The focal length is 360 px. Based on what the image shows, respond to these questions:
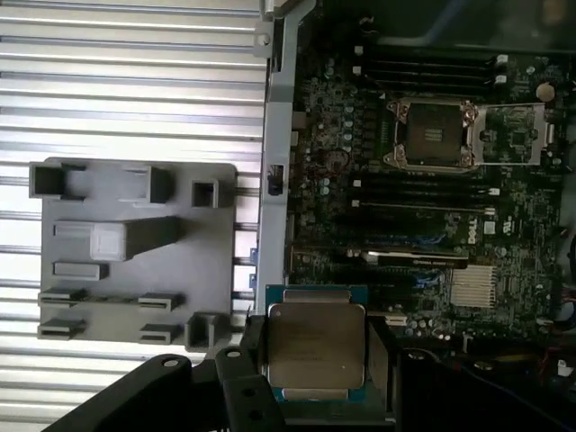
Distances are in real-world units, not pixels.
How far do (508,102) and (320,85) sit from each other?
20.0 centimetres

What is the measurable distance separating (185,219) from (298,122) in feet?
0.540

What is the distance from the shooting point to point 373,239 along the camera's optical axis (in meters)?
0.381

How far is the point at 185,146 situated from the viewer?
0.401m

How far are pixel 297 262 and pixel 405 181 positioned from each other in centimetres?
14.3

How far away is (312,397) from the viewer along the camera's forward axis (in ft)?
0.517

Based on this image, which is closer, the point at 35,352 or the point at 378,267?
the point at 378,267

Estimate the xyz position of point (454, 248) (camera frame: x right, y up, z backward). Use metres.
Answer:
(0.178, -0.031, -0.382)

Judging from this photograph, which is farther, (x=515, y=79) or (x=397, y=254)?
(x=515, y=79)

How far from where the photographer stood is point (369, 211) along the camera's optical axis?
0.377m

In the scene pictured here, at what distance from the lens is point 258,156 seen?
40.1cm

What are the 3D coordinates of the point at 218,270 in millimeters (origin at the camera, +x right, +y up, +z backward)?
(-80, -56, -402)

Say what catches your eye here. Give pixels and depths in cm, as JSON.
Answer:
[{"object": "small thin square silvery cpu", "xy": [315, 350], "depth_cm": 15.6}]

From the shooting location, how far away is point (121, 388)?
0.089 metres

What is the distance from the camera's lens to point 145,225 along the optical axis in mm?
308

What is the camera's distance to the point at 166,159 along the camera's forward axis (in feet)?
1.320

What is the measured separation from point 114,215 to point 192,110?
0.147 meters

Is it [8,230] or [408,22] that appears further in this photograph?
[8,230]
